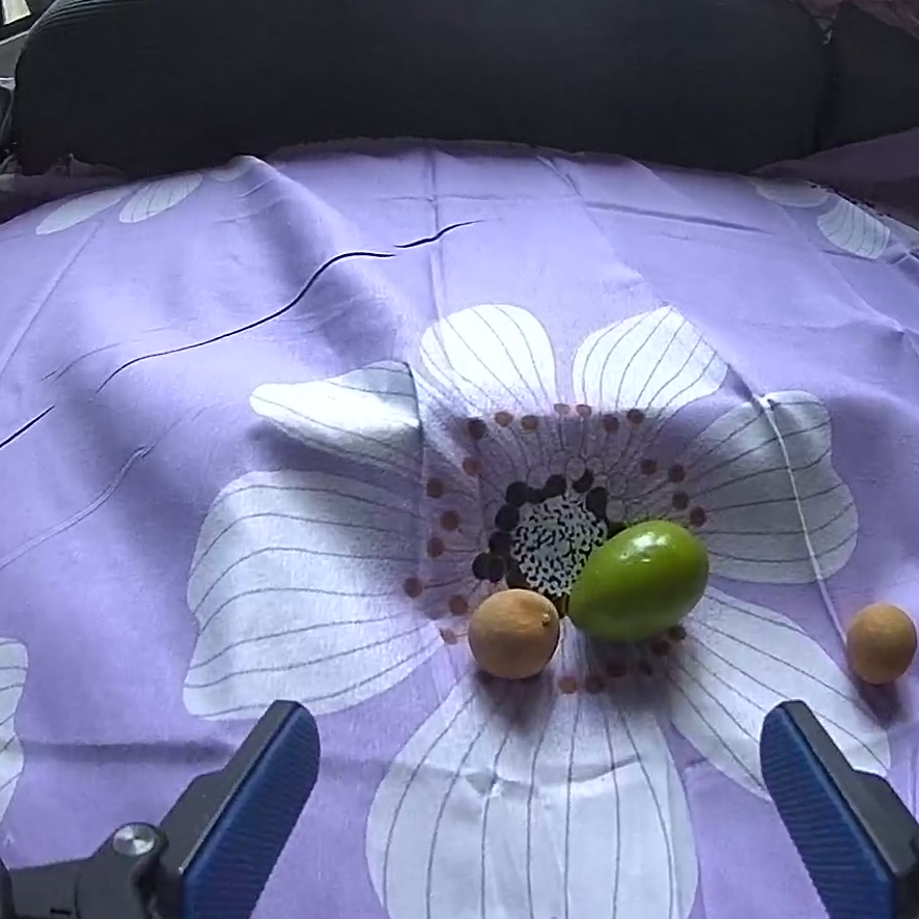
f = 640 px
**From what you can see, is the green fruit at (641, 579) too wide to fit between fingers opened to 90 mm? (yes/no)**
no

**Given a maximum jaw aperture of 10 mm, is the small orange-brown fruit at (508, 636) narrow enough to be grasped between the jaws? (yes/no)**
no

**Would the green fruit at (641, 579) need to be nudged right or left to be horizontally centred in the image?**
left

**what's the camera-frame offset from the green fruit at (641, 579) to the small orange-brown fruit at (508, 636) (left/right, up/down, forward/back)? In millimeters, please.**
38 mm left; 15 mm down; 10 mm back

